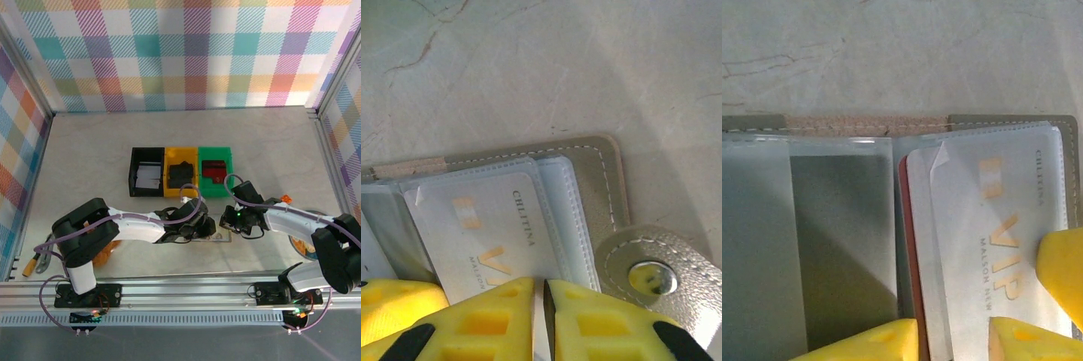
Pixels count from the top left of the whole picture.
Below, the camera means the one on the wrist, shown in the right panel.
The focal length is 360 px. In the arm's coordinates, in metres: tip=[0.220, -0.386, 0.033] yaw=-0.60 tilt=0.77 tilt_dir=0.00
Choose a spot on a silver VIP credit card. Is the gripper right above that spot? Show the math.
Silver VIP credit card: pixel (993, 227)
Where the gripper would land: (945, 333)
Gap right in the image ≈ 0.017 m
Gap up in the image ≈ 0.026 m
Image right, in the arm's axes = (cos(yaw), sin(yaw)) = (cos(-0.60), sin(-0.60)) = (0.825, -0.565)
Image up, in the arm's axes = (-sin(yaw), cos(yaw)) = (0.565, 0.825)
Move = gap right · image right + gap up · image up = 0.017 · (0.825, -0.565) + 0.026 · (0.565, 0.825) = (0.029, 0.012) m
New position = tip + move = (0.220, -0.386) + (0.029, 0.012) = (0.249, -0.374) m
Distance to move = √(0.029² + 0.012²) = 0.031 m
Lined up (within 0.02 m)? 0.031 ≥ 0.02, so no
